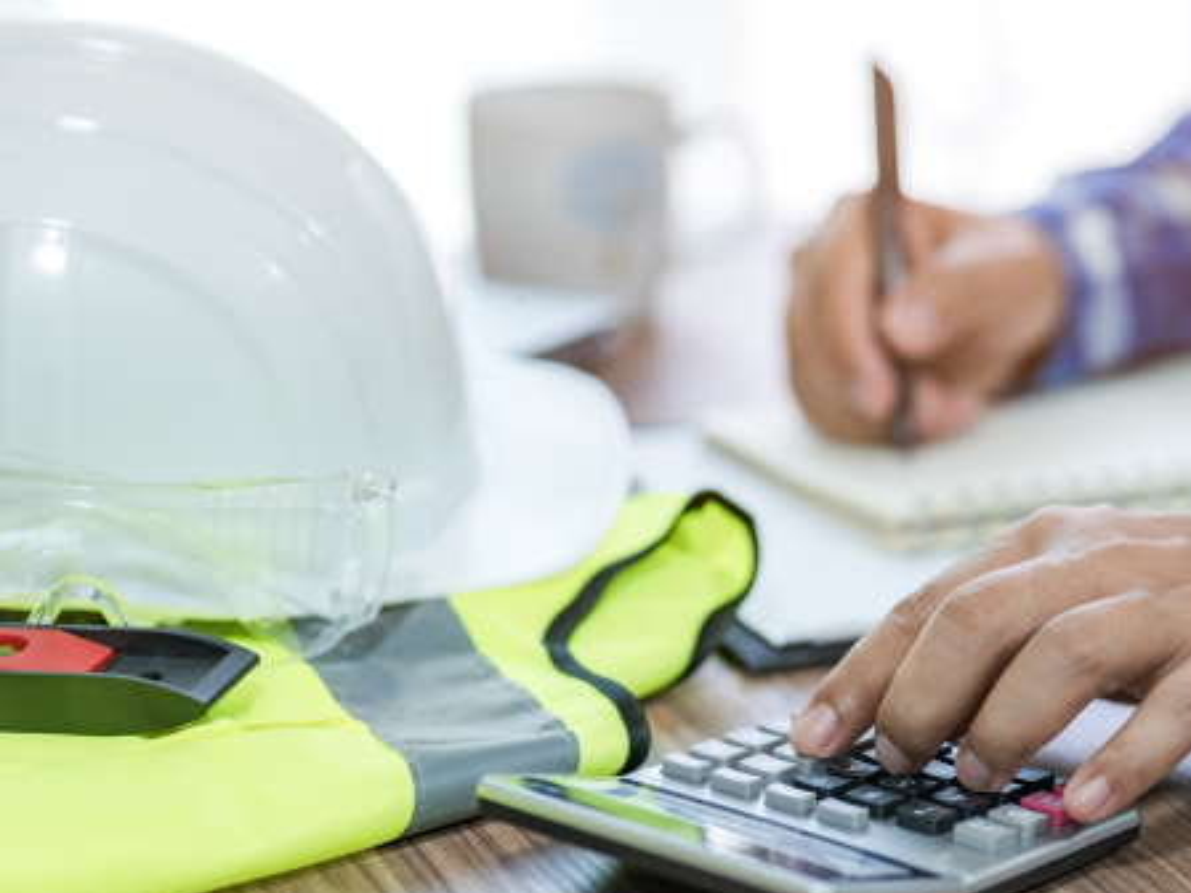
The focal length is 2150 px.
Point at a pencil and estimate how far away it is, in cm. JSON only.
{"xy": [891, 240], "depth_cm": 81.0}
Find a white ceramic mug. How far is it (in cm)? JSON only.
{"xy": [578, 187], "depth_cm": 91.1}
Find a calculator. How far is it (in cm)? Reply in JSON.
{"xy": [820, 830], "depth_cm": 51.7}
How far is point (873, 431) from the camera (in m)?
0.776
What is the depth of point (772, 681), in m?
0.614
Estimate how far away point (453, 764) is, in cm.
53.6
